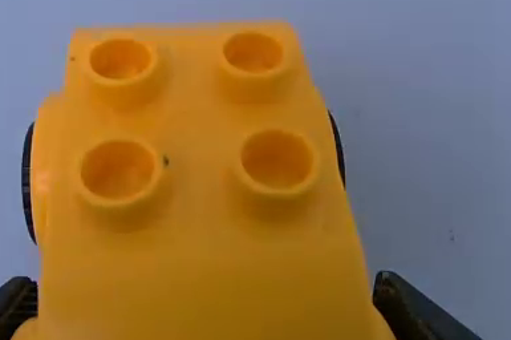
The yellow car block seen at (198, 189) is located 1.6 in from the end effector's fingertips.
